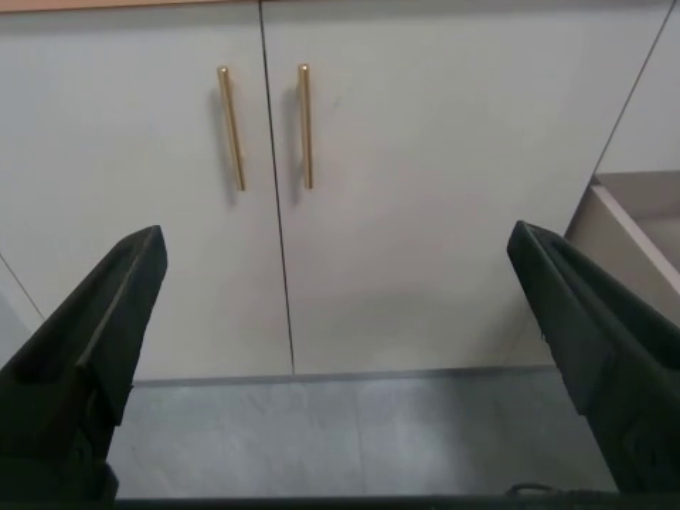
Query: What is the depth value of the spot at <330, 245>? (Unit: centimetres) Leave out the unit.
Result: 67.0
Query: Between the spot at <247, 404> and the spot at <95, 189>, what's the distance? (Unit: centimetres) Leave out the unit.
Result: 60.1
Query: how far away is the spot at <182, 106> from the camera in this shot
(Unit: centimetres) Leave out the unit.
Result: 50.1
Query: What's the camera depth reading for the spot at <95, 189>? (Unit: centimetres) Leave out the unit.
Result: 56.6
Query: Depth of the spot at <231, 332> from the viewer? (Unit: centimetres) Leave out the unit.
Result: 79.8
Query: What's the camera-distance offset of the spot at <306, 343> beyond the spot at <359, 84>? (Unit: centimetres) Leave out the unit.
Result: 34.0
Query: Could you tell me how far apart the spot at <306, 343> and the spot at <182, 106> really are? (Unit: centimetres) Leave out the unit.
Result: 48.6
